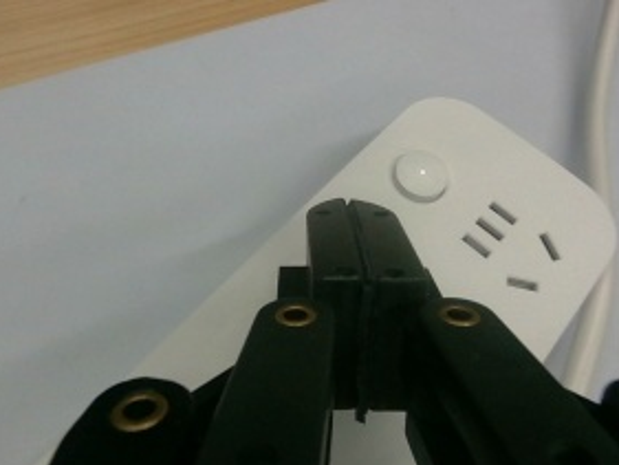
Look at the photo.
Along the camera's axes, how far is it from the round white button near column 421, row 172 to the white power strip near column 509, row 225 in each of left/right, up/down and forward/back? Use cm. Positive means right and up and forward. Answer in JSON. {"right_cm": 2.3, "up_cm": -1.5, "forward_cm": -0.3}
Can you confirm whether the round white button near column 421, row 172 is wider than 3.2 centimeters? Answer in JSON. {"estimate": false}
